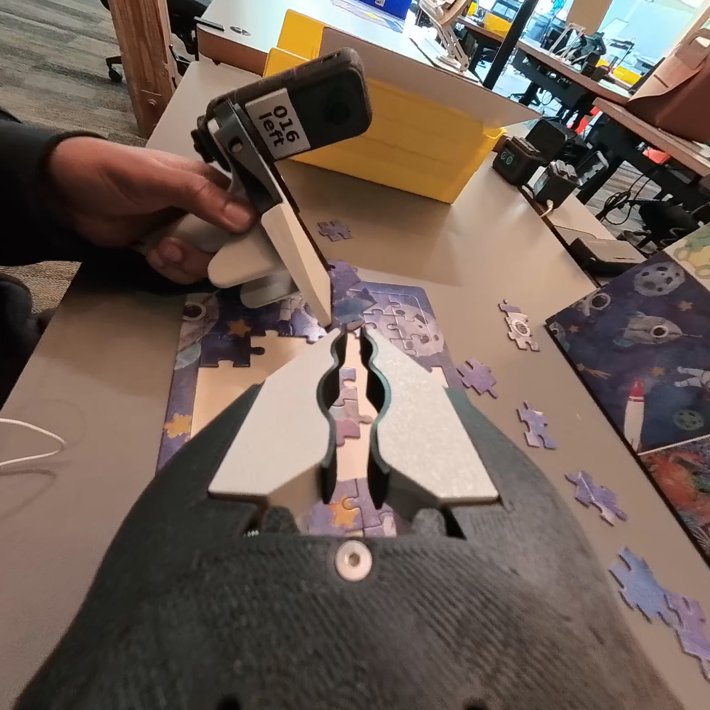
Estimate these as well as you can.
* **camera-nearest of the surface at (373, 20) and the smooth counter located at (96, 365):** the smooth counter located at (96, 365)
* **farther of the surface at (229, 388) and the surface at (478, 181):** the surface at (478, 181)
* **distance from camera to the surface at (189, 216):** 0.187 metres
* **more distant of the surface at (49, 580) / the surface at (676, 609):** the surface at (676, 609)
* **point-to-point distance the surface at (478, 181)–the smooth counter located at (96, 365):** 0.613 metres
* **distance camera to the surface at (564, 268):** 0.435 metres
